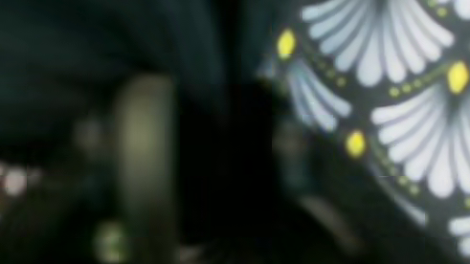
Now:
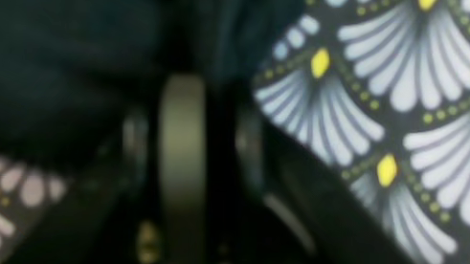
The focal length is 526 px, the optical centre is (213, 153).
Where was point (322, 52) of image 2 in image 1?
[287, 33]
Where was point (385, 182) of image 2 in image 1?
[354, 158]
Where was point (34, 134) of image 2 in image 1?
[2, 123]
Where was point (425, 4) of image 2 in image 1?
out of view
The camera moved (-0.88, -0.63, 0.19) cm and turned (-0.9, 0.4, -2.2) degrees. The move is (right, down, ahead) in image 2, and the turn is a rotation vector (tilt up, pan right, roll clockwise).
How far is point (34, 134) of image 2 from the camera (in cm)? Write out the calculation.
Match in image 1: (2, 123)
Lens distortion: small
Without the rotation = (2, 123) rotated by (0.9, -0.4, 2.2) degrees = (-1, 106)
Shift in x = -1 - 34 = -35 px
Pixels from centre = -1 - 213 = -214 px
Depth = (focal length × move right - pixels from centre × move ahead) / shift = (526 × (-0.88) - (-214) × 0.19) / (-35) = (-462.88 - (-40.66)) / (-35) = -422.22 / (-35) = 12.1 cm
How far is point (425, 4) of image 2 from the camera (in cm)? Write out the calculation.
Match in image 1: out of view, so can't triangulate
Depth ≈ 11.6 cm
